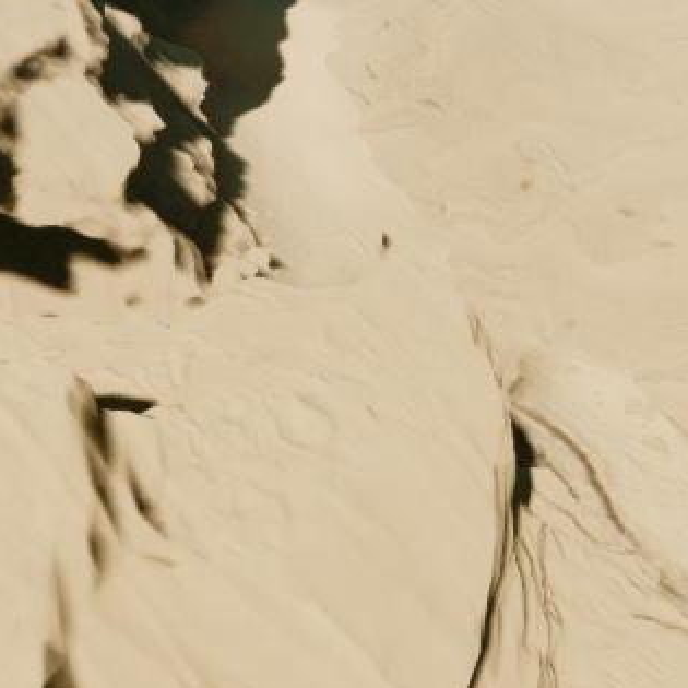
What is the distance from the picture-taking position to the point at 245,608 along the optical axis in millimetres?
8767

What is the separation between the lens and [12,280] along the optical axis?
78.3 ft

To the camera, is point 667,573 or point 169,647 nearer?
point 169,647

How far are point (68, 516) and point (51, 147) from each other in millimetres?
16713

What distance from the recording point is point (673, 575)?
2437cm

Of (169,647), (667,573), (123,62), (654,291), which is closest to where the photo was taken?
(169,647)

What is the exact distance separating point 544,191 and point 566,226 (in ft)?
6.53

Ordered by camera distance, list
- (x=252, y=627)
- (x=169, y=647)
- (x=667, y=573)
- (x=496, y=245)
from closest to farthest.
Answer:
1. (x=169, y=647)
2. (x=252, y=627)
3. (x=667, y=573)
4. (x=496, y=245)

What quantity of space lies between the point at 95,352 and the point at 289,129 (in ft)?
102

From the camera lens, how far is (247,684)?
838 centimetres

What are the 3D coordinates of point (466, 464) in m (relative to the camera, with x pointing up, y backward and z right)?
(-1.90, -11.28, 1.92)

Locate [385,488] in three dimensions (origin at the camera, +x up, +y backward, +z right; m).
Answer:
(-2.08, -10.21, 0.57)

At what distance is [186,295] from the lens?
83.8 feet

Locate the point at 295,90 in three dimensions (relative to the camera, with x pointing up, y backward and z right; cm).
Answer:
(1597, -4355, -312)

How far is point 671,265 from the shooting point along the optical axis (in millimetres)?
29591

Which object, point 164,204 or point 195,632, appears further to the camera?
point 164,204

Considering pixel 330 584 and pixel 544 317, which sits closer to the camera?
pixel 330 584

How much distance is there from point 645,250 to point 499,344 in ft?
23.7

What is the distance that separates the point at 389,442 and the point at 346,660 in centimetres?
315

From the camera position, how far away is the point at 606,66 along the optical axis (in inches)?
1334

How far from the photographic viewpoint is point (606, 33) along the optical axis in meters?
34.0

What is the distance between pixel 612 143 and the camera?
32.6 m

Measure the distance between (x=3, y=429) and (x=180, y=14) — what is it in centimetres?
4213
